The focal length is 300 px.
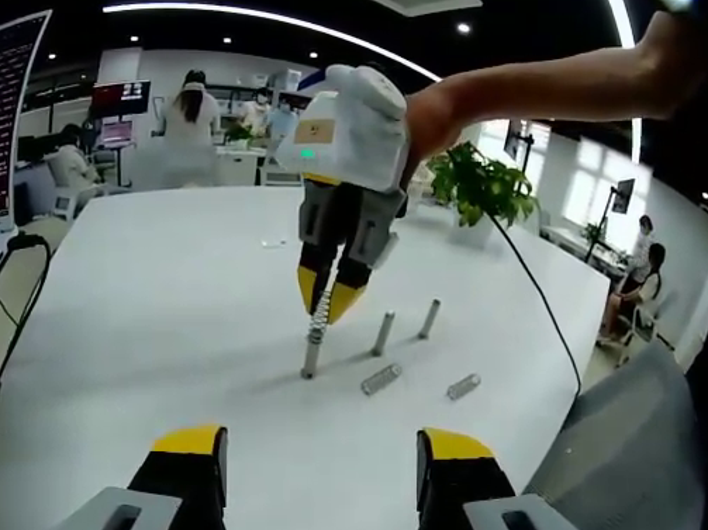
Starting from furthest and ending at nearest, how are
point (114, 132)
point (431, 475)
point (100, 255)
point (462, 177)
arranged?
point (114, 132)
point (462, 177)
point (100, 255)
point (431, 475)

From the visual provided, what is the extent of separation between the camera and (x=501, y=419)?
27.7 centimetres

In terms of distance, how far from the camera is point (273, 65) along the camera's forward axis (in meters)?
4.732

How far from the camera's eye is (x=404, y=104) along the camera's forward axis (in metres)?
0.149

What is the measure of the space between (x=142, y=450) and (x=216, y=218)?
611 millimetres

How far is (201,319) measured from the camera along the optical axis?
1.081 ft

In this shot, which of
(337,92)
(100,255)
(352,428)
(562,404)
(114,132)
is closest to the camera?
(337,92)

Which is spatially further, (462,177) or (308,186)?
(462,177)

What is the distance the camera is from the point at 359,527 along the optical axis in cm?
15.2

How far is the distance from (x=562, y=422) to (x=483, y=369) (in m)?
0.142

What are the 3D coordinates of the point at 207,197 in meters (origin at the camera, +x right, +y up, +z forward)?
(-0.461, 0.227, 0.856)

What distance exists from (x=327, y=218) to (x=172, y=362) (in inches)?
8.43

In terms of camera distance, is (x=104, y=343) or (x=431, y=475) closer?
(x=431, y=475)

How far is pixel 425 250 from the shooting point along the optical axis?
76.8cm

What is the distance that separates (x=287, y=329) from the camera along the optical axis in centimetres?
35.3

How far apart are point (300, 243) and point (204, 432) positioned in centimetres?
55.2

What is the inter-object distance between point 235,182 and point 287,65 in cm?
380.3

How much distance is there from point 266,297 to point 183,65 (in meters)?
5.857

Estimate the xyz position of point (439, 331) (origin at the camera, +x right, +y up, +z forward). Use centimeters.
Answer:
(12.9, -9.6, 42.2)

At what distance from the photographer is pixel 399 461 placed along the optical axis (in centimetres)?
21.3

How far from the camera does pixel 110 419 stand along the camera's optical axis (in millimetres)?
167

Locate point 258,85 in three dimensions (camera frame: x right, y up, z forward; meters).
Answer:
(-1.712, 3.499, 4.735)

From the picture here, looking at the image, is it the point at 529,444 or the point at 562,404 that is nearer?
the point at 529,444
